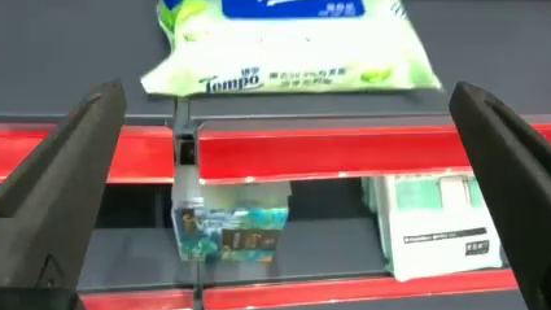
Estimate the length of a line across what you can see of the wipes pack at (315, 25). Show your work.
Actual size ≈ 16.8 cm
Endpoints: (163, 29), (410, 23)
Size in the image = √((410 - 163)² + (29 - 23)²) = 247 px
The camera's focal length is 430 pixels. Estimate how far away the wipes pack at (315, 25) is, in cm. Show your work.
Depth = focal length × actual size / size in the image = 430 × 16.8 / 247 = 29.2 cm
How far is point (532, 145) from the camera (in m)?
0.094
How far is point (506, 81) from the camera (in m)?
0.331
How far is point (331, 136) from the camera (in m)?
0.293
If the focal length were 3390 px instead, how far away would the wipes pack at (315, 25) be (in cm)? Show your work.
Depth = focal length × actual size / size in the image = 3390 × 16.8 / 247 = 230.6 cm
